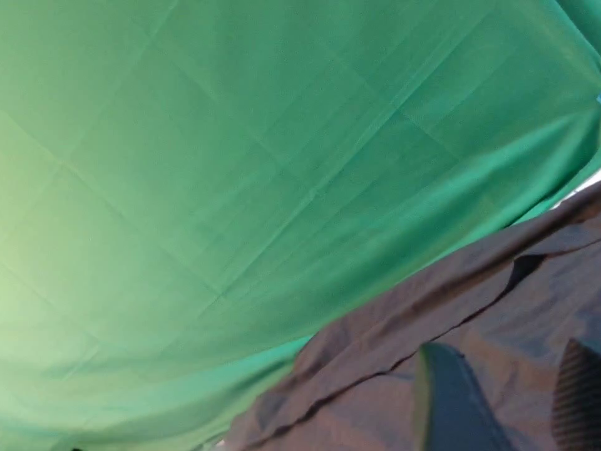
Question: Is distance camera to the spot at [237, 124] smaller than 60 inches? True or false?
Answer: true

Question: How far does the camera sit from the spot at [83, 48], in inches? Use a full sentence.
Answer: From where the picture was taken, the spot at [83, 48] is about 24.4 inches away.

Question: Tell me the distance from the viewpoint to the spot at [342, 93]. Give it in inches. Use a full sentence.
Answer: From where the picture was taken, the spot at [342, 93] is about 24.4 inches away.

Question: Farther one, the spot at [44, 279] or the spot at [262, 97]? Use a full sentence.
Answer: Of the spot at [44, 279] and the spot at [262, 97], the one with the larger depth is the spot at [44, 279].

